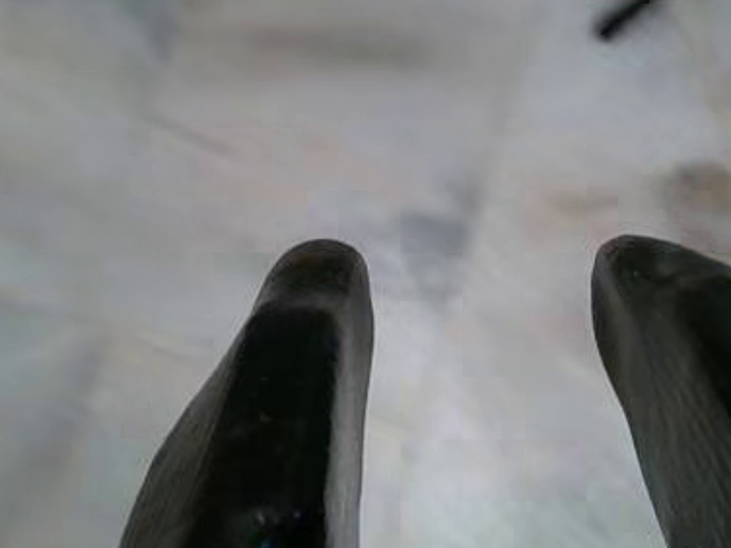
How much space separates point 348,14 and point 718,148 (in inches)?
16.70

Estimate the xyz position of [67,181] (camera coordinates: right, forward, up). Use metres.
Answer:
(-0.306, 0.816, 0.096)

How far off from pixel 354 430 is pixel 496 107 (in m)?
0.780

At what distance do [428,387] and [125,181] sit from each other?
1.223ft

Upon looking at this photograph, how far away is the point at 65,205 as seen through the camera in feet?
2.674

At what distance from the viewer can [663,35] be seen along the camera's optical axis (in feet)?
2.753

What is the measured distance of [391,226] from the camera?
790 millimetres

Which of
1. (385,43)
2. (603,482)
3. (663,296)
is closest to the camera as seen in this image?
(663,296)

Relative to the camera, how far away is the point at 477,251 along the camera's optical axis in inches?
30.87

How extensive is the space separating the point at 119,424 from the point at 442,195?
0.388m

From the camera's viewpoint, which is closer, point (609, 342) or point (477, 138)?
point (609, 342)

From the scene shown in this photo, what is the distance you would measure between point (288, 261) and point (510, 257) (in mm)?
712

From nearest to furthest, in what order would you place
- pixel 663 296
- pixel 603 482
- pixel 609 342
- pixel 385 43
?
pixel 663 296
pixel 609 342
pixel 603 482
pixel 385 43

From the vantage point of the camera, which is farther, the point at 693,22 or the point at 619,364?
the point at 693,22

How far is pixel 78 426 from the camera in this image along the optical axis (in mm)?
789

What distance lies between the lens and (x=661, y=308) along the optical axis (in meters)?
0.076

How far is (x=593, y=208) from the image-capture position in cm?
80.1

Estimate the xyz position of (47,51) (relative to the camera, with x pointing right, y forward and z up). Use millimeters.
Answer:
(-335, 826, 235)

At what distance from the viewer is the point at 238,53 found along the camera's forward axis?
2.712 ft

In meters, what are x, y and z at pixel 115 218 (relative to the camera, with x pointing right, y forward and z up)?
(-0.254, 0.812, 0.057)

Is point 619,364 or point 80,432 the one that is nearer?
point 619,364

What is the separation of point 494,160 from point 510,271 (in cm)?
11.9

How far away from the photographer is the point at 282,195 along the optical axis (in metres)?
0.803
